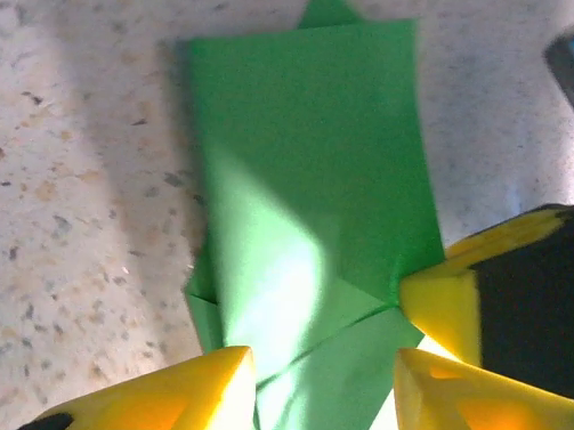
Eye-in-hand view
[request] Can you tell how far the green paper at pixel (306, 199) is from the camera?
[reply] 139 millimeters
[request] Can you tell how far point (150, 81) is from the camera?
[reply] 104 millimeters
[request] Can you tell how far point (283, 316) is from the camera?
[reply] 145 millimeters
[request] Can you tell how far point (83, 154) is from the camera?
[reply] 99 millimeters
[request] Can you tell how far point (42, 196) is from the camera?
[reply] 97 millimeters
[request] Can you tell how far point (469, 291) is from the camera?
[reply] 140 millimeters
